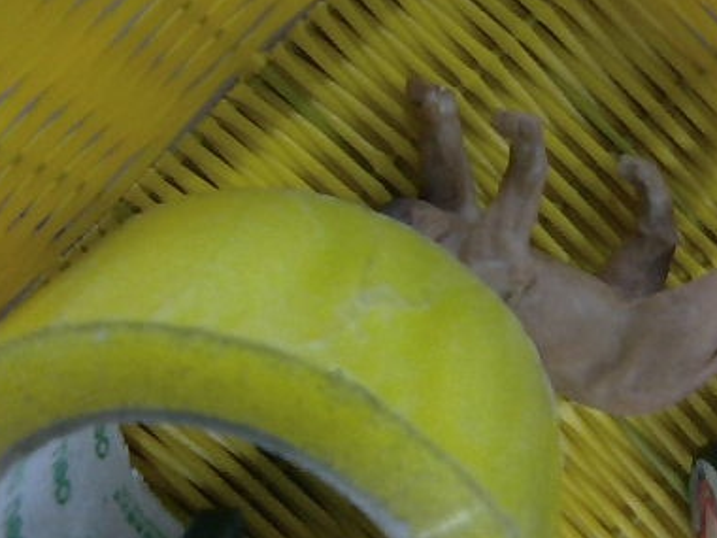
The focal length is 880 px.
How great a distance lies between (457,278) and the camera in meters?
0.15

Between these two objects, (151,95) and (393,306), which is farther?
(151,95)

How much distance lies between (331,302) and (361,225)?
0.077 ft

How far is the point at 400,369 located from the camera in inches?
4.85

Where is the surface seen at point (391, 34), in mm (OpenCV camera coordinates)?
(7, -52, 192)

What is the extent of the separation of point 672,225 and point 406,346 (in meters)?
0.08

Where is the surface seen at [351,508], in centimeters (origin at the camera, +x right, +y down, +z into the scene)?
(-0.1, 5.5, 20.5)

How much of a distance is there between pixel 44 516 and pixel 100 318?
2.36 inches

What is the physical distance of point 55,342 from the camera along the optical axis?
125 millimetres

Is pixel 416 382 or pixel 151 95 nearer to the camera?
pixel 416 382

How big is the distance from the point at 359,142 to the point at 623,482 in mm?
100

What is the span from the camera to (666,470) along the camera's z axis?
0.665ft

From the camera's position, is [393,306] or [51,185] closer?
[393,306]

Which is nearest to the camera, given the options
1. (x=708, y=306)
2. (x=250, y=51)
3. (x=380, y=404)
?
(x=380, y=404)

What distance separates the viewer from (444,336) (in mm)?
134

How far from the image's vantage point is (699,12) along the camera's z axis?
181 millimetres

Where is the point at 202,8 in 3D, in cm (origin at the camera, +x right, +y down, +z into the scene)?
(-3.0, -5.1, 17.1)

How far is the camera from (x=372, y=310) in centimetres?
13.0

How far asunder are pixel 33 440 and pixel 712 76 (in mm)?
153

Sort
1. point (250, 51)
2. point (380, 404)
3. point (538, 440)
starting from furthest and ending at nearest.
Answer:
point (250, 51)
point (538, 440)
point (380, 404)

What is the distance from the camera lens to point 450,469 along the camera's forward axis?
0.388ft

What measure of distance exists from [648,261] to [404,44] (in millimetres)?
71

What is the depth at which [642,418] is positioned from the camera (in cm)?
20.1
